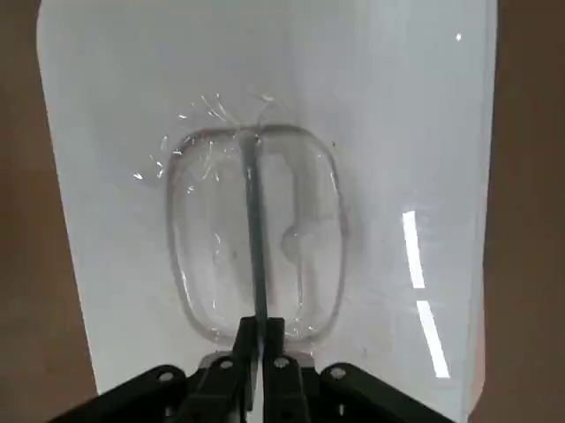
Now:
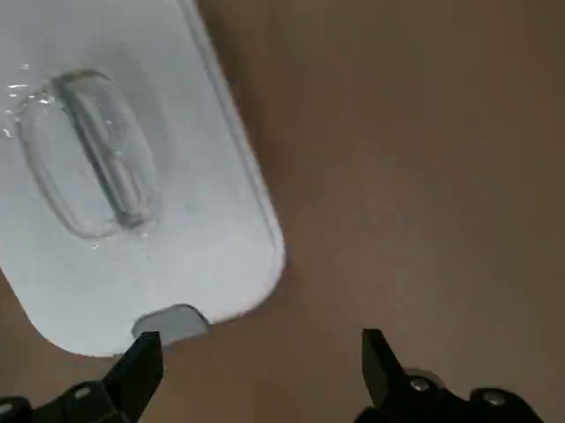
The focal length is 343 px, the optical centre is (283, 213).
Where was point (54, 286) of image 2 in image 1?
hidden
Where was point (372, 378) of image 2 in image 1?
on the gripper
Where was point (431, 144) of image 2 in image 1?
out of view
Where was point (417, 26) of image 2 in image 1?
out of view
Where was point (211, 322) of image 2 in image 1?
out of view
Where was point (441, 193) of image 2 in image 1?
out of view
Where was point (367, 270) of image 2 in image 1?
out of view
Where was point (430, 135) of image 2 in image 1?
out of view
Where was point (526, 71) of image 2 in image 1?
out of view
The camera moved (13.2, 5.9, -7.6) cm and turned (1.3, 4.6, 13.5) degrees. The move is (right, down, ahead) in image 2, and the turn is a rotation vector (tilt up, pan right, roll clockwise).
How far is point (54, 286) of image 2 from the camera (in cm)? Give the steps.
In image 1: hidden, so can't triangulate
Depth by eye ≈ 29.0 cm
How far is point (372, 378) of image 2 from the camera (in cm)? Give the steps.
In image 1: it moves with the camera, so can't triangulate
Depth by eye ≈ 11.9 cm
